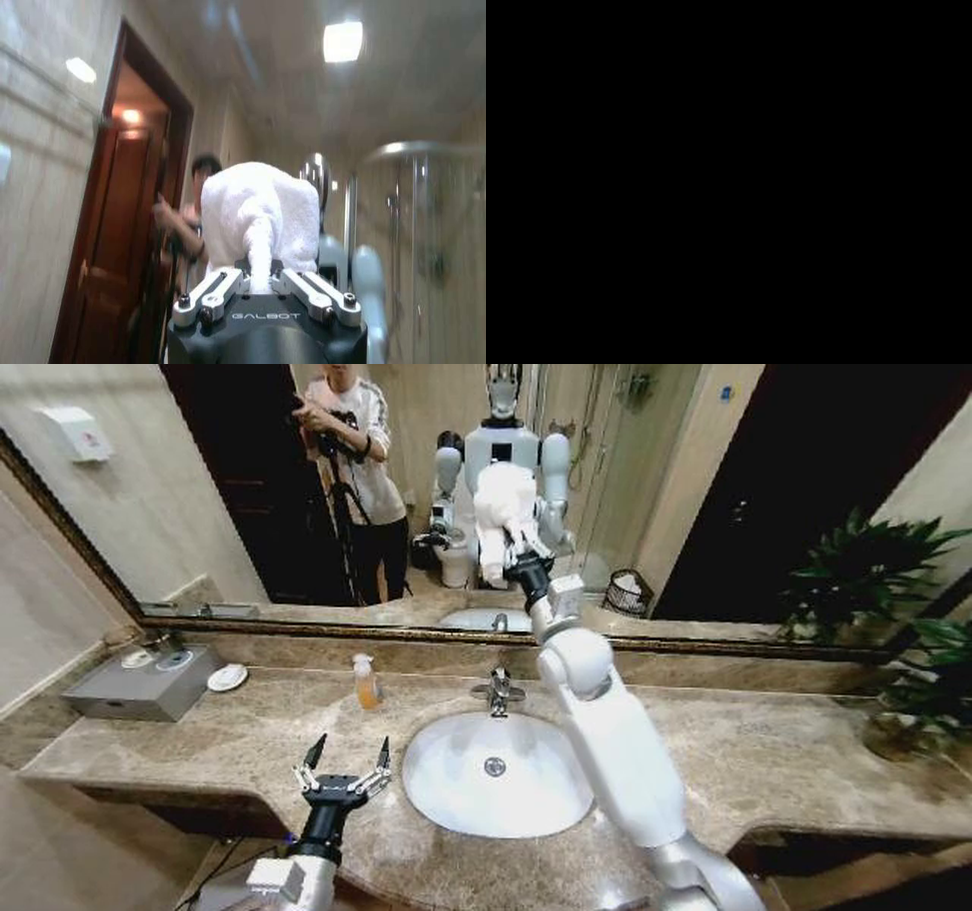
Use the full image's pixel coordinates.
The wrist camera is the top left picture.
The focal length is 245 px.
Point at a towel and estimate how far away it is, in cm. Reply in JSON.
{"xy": [260, 217], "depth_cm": 18.5}
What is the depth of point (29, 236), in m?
0.964
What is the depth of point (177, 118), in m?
2.007
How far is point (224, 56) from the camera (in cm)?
182.9
